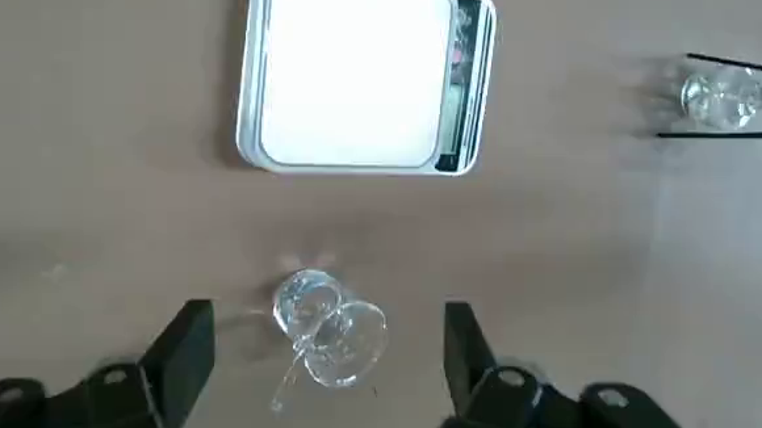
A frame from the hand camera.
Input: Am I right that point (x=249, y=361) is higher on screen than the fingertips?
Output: no
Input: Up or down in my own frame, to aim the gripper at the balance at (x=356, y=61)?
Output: up
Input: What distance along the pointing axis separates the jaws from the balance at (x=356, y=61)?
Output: 0.199 m
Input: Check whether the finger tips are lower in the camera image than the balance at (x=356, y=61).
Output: yes
